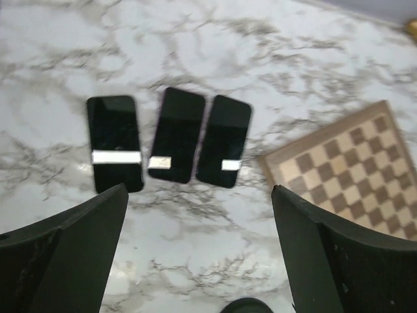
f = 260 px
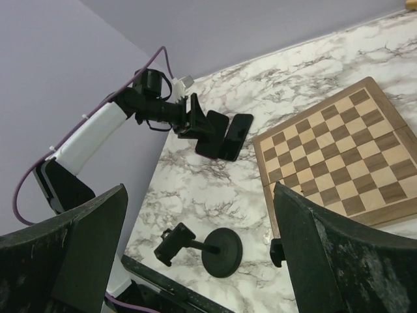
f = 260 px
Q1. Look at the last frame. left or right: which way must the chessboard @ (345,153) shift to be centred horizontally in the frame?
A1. left

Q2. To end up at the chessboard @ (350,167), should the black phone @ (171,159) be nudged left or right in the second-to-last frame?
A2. right

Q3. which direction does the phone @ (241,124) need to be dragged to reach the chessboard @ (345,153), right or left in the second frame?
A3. right

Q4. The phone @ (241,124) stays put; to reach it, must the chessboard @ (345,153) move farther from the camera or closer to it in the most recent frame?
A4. farther

